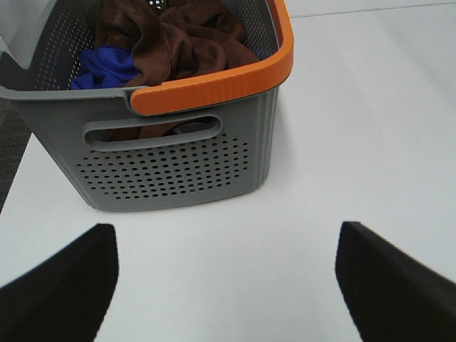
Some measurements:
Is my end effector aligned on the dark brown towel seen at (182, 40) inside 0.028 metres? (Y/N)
N
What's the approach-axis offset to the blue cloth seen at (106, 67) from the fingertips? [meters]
around 0.377 metres
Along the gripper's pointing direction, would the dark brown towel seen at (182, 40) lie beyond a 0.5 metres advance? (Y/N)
N
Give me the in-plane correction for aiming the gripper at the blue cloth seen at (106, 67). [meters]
left by 0.153 metres / up by 0.016 metres
